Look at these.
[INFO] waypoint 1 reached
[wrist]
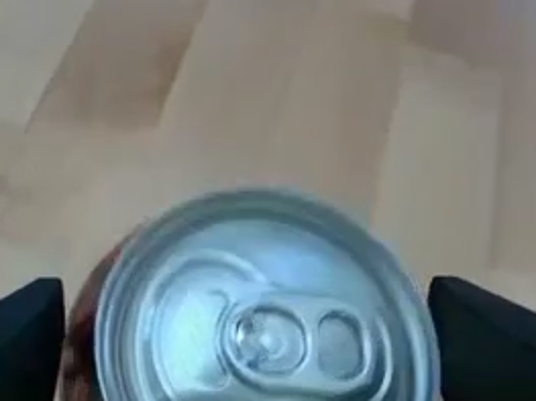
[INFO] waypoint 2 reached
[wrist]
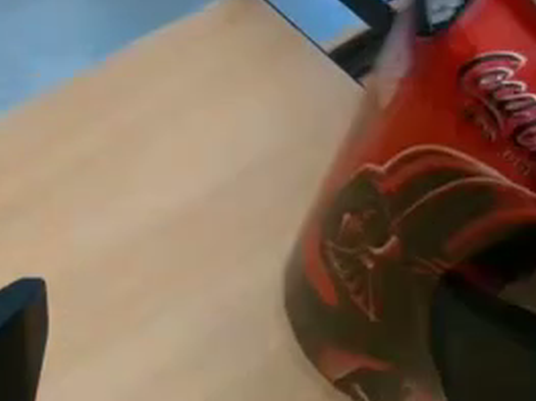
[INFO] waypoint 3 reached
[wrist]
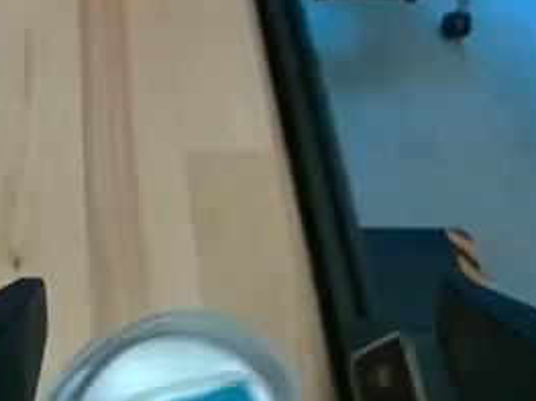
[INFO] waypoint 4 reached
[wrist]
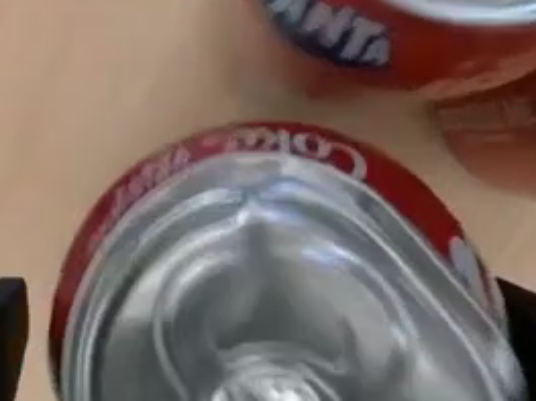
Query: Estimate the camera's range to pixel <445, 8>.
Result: About 7.9 centimetres.
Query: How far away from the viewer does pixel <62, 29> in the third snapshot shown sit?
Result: It's about 32.8 centimetres away.
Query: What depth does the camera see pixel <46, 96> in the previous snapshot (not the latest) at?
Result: Roughly 30.7 centimetres from the viewpoint.
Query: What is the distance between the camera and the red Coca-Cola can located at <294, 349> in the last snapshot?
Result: That's 7.7 centimetres.
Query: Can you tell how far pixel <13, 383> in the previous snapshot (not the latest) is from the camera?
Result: It's about 8.7 centimetres away.
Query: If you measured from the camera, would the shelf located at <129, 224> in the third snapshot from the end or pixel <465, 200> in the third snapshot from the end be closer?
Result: Pretty sure it's pixel <465, 200> in the third snapshot from the end.
